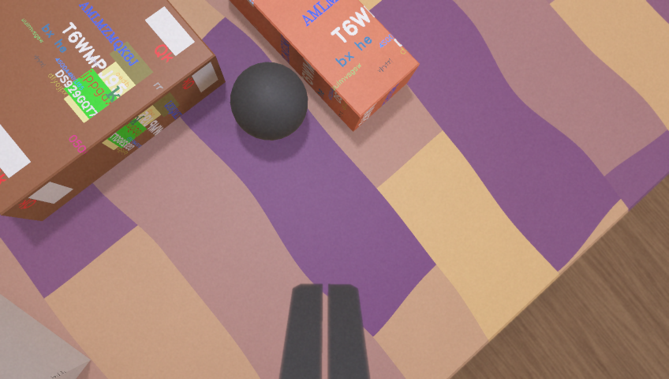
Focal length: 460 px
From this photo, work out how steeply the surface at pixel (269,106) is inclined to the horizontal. 24°.
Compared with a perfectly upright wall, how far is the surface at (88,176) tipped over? 0°.
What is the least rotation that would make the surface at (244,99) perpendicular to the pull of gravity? 39°.
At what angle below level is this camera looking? 80°.
